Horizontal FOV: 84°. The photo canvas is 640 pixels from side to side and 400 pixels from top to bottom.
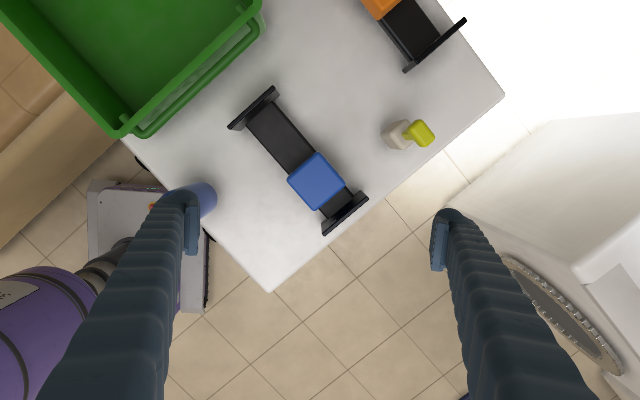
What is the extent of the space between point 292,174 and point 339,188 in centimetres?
9.8

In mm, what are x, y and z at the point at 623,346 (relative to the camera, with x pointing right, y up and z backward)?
(800, -386, -938)

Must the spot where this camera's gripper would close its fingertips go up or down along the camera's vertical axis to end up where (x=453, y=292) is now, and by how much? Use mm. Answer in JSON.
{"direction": "down", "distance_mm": 29}

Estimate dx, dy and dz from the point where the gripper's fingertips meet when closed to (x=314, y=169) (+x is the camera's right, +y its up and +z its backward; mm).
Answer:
(-8, 83, -404)

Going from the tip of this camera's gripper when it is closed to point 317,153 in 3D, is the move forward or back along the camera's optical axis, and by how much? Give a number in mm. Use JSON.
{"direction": "forward", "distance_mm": 401}

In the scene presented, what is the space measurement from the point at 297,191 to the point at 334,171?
8.4cm

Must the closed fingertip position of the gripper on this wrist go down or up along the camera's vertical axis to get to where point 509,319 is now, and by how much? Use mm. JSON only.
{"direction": "down", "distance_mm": 18}

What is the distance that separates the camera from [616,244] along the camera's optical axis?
0.838 m

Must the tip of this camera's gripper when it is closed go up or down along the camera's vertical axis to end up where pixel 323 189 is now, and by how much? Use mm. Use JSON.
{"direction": "up", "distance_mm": 43}

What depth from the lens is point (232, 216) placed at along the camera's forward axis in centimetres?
81.0

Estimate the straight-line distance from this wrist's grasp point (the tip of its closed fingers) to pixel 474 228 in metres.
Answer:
0.124

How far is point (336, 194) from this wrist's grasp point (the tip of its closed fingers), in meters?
0.476

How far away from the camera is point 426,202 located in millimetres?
1681

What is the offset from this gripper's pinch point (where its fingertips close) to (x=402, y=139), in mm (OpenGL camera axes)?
(161, 138, -378)

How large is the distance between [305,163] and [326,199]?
84mm

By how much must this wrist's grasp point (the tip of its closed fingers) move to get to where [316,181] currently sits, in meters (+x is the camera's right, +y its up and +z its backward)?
(-0.004, 0.059, -0.408)

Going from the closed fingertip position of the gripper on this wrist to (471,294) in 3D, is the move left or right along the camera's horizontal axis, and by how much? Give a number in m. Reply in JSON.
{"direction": "right", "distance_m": 0.065}

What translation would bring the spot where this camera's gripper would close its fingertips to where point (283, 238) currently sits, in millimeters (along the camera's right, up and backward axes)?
(-81, -67, -518)

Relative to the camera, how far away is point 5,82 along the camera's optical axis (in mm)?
1029

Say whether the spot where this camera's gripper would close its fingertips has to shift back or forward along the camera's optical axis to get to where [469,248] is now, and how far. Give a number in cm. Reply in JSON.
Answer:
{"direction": "back", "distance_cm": 9.5}
